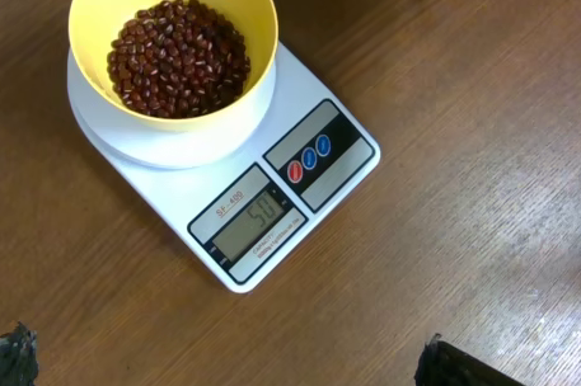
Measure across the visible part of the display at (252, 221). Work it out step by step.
Actual span ≈ 5.2 cm
Edge pixels: (221, 252), (274, 201)
Span in the image = √((274 - 221)² + (252 - 201)²) = 74 px
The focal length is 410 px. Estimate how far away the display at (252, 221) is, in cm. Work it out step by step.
Distance from the camera = focal length × actual span / span in the image = 410 × 5.2 / 74 = 28.8 cm
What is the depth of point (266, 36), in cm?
25.0
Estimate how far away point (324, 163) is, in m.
0.297
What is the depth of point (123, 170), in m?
0.283
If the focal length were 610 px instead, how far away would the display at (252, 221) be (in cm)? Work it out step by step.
Distance from the camera = focal length × actual span / span in the image = 610 × 5.2 / 74 = 42.9 cm
